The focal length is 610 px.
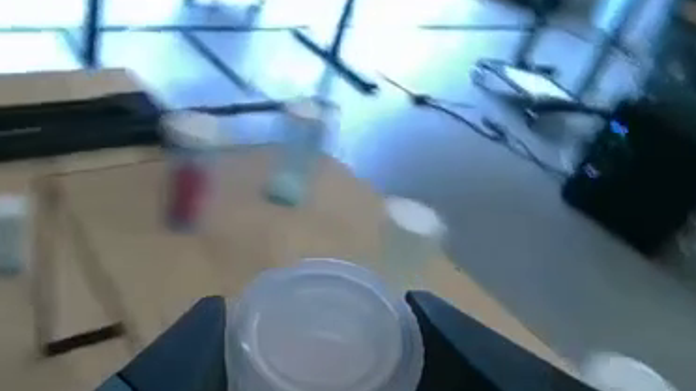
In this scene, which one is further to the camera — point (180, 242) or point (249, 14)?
point (249, 14)

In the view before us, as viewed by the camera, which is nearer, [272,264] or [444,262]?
[272,264]

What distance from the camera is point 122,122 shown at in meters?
0.64

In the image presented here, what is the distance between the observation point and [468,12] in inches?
185.47

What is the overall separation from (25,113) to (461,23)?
414.9 cm

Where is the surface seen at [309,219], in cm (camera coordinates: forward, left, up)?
(36.4, 2.4, -1.5)

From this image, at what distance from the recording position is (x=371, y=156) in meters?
2.57

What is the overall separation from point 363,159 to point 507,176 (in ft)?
2.22

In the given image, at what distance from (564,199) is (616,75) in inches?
40.83

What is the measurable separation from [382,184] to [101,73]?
1.74 m

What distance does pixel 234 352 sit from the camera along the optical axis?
0.09m

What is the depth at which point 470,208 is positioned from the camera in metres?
2.44

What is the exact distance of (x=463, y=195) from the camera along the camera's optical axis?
2506 millimetres

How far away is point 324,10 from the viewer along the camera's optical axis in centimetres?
387.0

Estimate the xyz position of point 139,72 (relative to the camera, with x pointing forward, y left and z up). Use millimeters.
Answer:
(2577, 914, 542)

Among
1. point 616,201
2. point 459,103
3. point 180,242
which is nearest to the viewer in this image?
point 180,242

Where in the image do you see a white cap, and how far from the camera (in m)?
[320, 369], 0.090 m

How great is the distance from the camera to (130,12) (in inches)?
120.17
